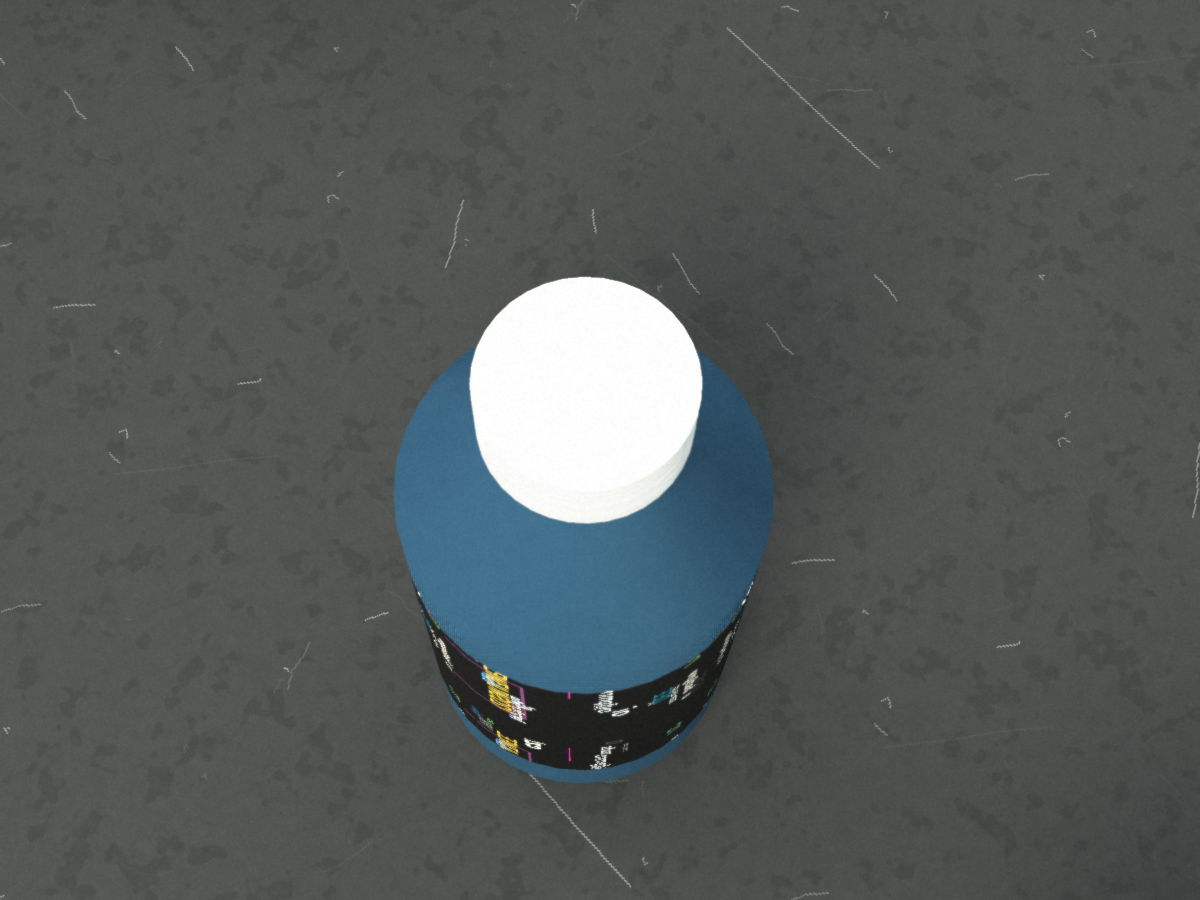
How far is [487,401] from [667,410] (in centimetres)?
2.3

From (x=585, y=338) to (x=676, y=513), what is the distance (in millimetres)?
30

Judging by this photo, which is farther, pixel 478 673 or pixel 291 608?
pixel 291 608

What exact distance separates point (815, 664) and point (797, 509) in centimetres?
3.3

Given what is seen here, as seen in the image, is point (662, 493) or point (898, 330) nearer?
point (662, 493)

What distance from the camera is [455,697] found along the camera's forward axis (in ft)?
1.070

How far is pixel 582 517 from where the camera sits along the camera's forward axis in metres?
0.231

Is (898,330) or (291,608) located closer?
(291,608)

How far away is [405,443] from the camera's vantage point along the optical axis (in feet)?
0.870

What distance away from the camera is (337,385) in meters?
0.372

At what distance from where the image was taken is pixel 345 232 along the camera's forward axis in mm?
385

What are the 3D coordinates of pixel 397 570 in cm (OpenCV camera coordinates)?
(-4.2, 2.5, 35.8)

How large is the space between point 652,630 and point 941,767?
0.385 ft

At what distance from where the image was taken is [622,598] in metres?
0.246

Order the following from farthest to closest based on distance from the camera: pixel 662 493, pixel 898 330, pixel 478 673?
pixel 898 330 → pixel 478 673 → pixel 662 493

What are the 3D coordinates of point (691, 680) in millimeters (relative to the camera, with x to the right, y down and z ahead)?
(15, 38, 287)

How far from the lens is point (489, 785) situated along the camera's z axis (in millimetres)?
343

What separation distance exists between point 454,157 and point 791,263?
0.260 ft

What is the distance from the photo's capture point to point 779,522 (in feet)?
1.190

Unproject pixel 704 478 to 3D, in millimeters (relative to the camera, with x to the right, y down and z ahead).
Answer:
(15, 4, 245)

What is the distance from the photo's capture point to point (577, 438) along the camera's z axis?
223mm

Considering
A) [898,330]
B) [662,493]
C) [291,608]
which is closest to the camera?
[662,493]

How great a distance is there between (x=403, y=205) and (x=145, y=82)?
6.7cm
